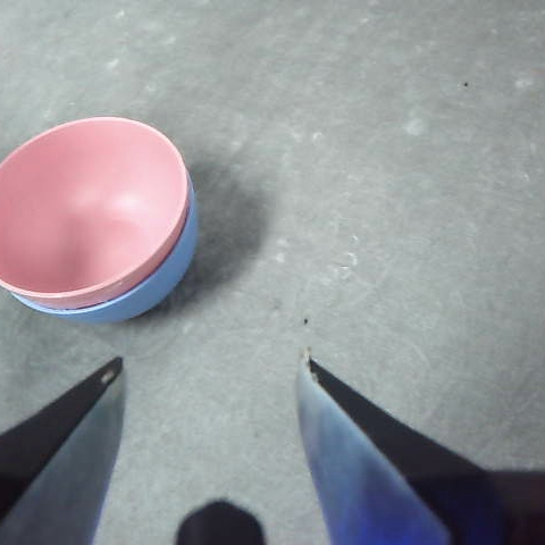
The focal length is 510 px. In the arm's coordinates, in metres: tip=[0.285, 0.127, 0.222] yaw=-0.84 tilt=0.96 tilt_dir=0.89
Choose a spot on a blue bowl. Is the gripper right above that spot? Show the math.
Blue bowl: pixel (159, 284)
Spot straight below the gripper: (285, 500)
Error right in the image ≈ -0.067 m
Error up in the image ≈ 0.119 m
Image right, in the arm's axes = (cos(yaw), sin(yaw)) = (cos(-0.84), sin(-0.84)) = (0.667, -0.745)
Image up, in the arm's axes = (-sin(yaw), cos(yaw)) = (0.745, 0.667)
Move = error right · image right + error up · image up = -0.067 · (0.667, -0.745) + 0.119 · (0.745, 0.667) = (0.044, 0.129) m
Target = tip + move = (0.285, 0.127) + (0.044, 0.129) = (0.329, 0.256) m
Distance to move = √(0.044² + 0.129²) = 0.136 m
Lined up (within 0.02 m)? 0.136 ≥ 0.02, so no
